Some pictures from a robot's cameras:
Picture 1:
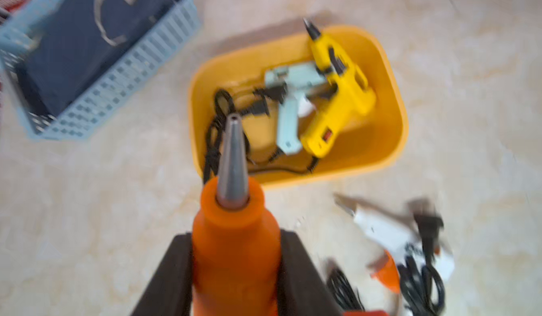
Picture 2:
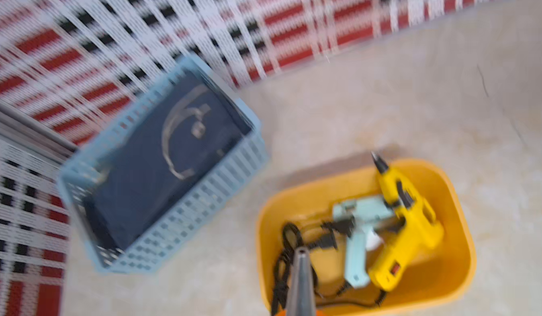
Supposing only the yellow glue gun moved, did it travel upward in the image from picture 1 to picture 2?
no
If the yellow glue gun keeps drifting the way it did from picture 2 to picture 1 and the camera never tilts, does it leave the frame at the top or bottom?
top
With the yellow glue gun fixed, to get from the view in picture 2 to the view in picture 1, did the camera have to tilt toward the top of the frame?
no
